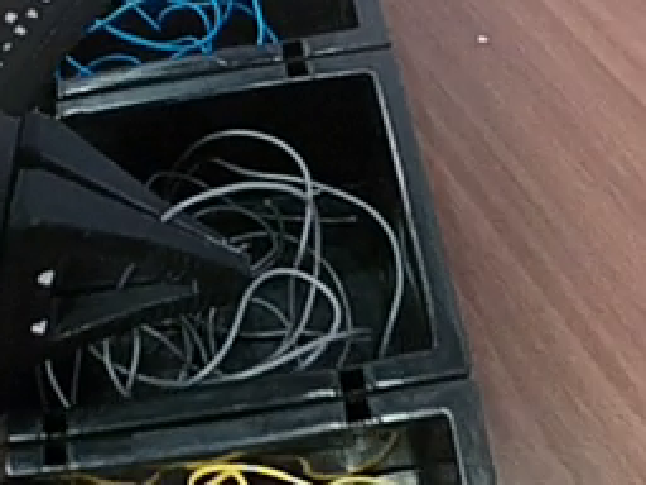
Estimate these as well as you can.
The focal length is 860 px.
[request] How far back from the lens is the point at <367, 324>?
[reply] 0.331 metres.
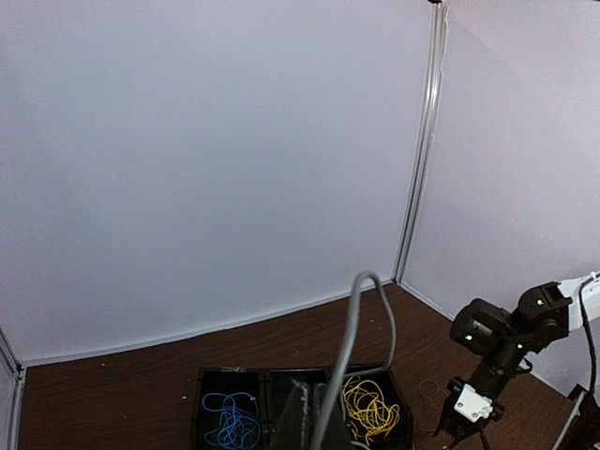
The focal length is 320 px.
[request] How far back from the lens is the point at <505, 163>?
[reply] 0.708 metres.
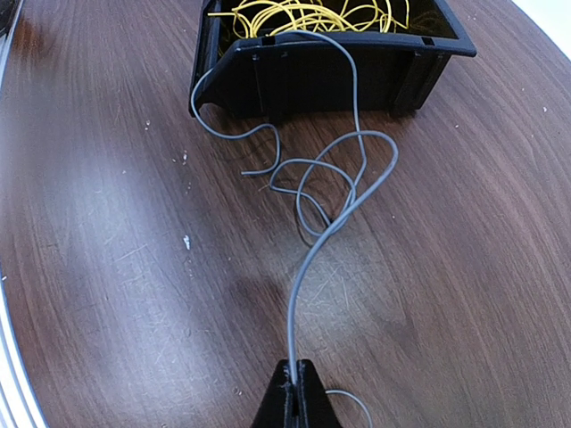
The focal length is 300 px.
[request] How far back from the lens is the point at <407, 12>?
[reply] 0.185 metres.
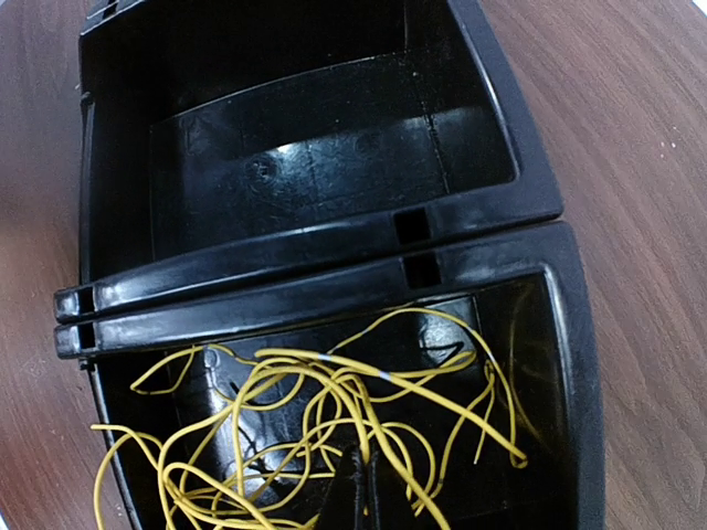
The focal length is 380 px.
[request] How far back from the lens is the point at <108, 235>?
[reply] 0.138 metres.
